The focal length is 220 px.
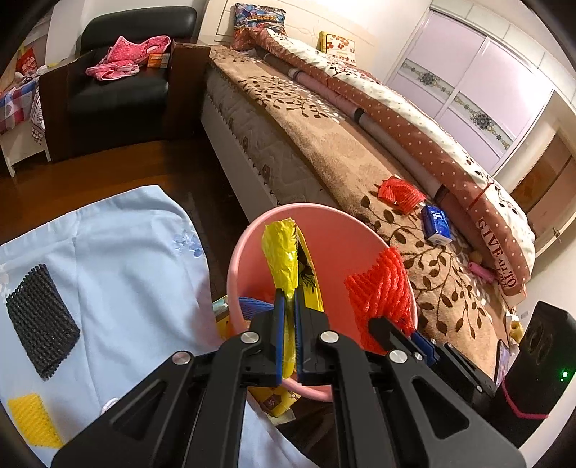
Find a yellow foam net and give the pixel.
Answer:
(32, 418)

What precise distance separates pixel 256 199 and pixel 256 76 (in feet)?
1.557

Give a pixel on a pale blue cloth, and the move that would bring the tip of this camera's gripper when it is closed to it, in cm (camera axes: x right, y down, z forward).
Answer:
(119, 259), offset (-16.6, -1.3, 3.8)

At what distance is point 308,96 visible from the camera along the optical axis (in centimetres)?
62.8

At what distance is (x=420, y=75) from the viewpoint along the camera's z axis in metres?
1.738

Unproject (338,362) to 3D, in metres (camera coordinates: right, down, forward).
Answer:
(0.016, 0.042, 0.064)

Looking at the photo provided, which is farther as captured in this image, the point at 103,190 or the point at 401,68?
the point at 401,68

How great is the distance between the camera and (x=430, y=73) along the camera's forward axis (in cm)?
163.3

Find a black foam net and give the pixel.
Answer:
(41,316)

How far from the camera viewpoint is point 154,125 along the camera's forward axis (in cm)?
87.8

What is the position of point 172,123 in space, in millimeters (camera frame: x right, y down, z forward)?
(-609, -596, 932)

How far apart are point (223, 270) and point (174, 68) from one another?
94.3cm

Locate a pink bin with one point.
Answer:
(248, 252)

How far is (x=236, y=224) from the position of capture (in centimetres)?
85.0

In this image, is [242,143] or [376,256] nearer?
[376,256]

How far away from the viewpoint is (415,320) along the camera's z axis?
0.217 m

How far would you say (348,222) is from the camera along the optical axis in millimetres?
281

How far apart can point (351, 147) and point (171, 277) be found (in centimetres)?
45.4

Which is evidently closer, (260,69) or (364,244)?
(364,244)

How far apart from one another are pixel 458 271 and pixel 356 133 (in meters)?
0.428

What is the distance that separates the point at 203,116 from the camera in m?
0.973

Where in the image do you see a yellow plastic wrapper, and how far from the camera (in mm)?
(283,252), 119 mm

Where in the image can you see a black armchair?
(119, 90)
